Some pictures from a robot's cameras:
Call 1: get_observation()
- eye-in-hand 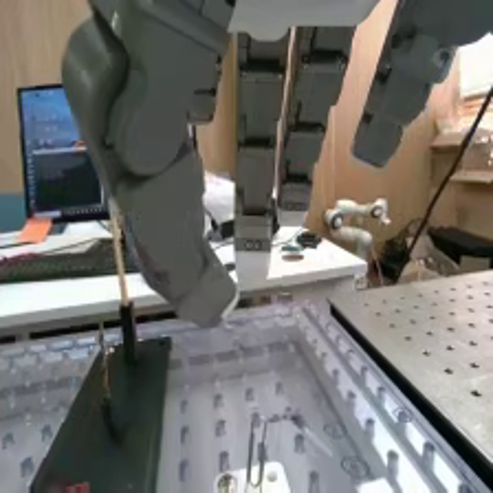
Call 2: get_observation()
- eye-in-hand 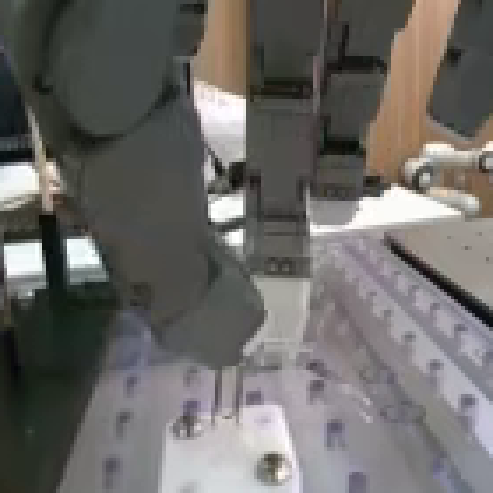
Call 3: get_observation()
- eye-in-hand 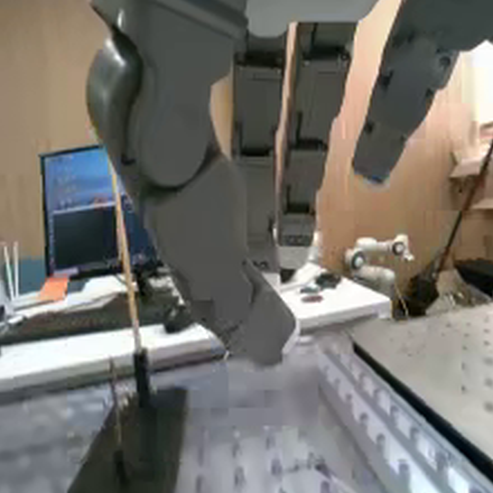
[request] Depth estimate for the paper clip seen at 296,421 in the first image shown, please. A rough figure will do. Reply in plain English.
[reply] Estimated at 21 cm.
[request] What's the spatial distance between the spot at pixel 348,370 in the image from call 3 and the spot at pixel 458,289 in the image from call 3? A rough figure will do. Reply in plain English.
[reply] About 234 cm.
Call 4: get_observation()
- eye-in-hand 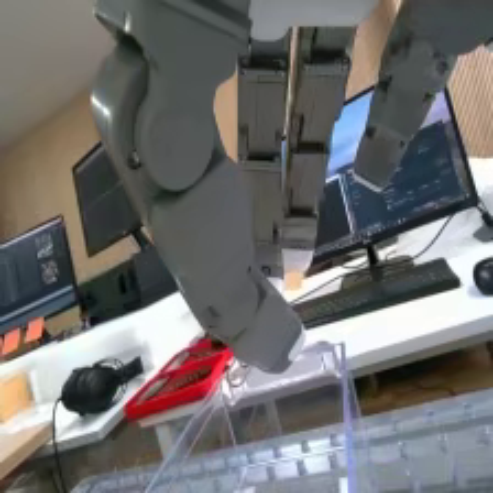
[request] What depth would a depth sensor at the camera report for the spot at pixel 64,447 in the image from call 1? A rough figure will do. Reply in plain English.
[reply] 19 cm from the camera.
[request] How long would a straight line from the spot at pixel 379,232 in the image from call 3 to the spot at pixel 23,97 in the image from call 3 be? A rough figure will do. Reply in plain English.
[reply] ~306 cm
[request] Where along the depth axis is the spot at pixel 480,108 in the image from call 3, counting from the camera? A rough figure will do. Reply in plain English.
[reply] 273 cm.
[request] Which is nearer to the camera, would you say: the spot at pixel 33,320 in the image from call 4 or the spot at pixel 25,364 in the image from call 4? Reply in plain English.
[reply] The nearer one is the spot at pixel 25,364 in the image from call 4.
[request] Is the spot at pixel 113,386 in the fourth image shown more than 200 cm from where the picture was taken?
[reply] no
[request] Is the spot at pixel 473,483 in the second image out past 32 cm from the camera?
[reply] no
